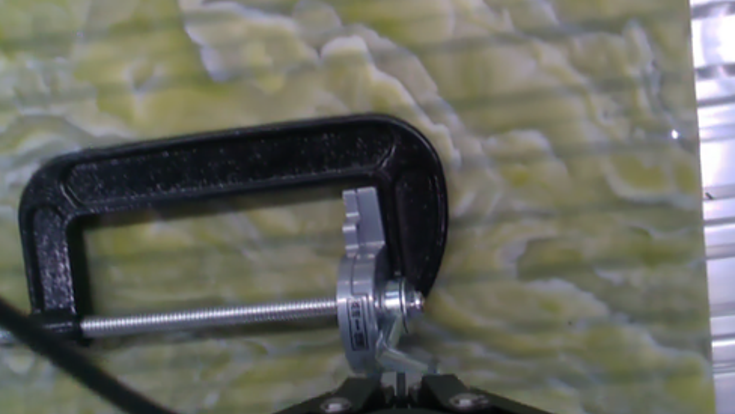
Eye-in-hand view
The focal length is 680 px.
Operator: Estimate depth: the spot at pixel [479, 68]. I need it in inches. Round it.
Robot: 18 in
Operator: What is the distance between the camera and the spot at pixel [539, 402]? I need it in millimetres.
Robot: 470 mm
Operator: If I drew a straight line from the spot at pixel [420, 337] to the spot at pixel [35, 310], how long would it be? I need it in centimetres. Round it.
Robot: 27 cm
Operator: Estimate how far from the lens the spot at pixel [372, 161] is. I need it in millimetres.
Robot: 449 mm
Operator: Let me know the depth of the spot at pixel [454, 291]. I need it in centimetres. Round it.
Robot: 47 cm
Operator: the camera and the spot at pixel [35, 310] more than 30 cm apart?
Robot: yep
